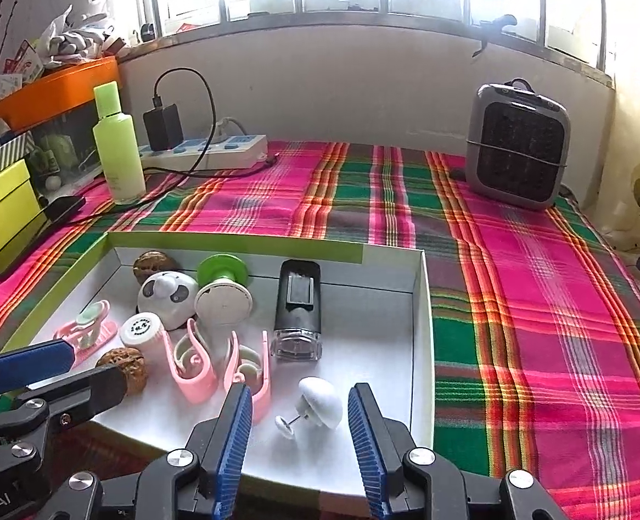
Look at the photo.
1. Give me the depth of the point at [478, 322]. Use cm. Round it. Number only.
20
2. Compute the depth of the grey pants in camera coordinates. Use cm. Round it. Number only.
Grey pants not visible
